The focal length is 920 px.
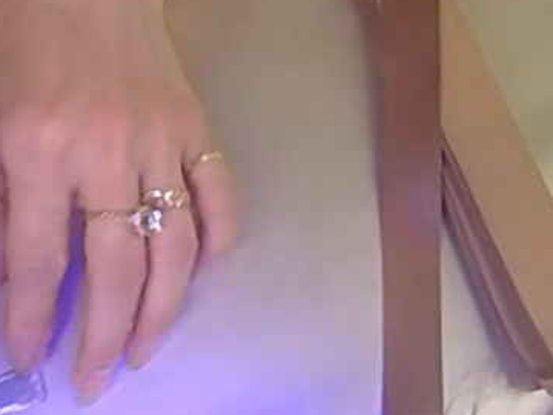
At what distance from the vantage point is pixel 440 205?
1.055 ft

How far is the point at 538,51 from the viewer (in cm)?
35.1

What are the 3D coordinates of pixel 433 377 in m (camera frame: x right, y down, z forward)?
(0.052, 0.056, 0.307)

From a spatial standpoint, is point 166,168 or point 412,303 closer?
point 166,168

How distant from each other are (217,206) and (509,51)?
0.14 meters

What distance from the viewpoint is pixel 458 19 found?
0.33 m

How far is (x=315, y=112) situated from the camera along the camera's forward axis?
1.092ft

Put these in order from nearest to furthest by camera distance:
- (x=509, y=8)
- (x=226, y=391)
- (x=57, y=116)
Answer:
(x=57, y=116), (x=226, y=391), (x=509, y=8)

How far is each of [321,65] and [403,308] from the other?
93 mm

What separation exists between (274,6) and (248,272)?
10.3 cm

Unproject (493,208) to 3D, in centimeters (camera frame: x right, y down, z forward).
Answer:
(7.2, 0.0, 31.0)

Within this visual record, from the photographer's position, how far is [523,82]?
0.35 metres

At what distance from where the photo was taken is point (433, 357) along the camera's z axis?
1.016 feet

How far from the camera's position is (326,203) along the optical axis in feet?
1.06

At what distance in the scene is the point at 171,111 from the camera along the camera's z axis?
0.29m

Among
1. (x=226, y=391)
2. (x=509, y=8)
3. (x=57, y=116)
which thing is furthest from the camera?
(x=509, y=8)

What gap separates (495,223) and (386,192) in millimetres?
39

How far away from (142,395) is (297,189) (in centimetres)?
8.9

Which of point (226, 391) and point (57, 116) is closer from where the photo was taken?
point (57, 116)

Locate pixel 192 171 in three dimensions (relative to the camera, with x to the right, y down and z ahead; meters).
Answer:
(-0.027, -0.012, 0.295)

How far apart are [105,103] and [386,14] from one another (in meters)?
0.12

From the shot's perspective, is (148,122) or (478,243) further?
(478,243)

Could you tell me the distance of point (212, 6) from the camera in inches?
13.72
